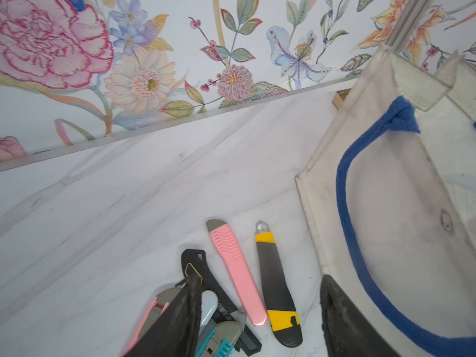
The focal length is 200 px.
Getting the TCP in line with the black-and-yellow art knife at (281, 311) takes 3 cm right and 19 cm down.
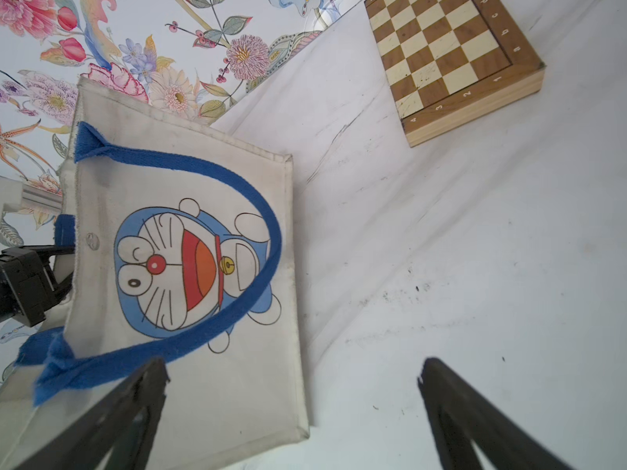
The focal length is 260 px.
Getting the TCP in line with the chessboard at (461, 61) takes 18 cm right and 11 cm up.
